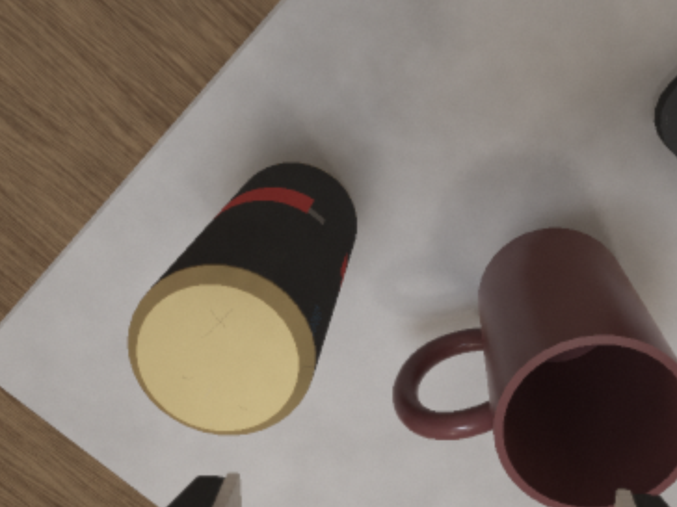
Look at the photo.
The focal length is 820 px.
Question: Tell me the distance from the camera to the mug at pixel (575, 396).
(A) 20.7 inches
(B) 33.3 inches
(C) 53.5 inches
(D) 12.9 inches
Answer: D

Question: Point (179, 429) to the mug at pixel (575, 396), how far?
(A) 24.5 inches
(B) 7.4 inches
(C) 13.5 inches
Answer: B

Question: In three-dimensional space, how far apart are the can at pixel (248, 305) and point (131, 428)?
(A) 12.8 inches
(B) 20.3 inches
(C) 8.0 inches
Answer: C

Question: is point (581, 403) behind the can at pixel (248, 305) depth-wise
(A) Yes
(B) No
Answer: A

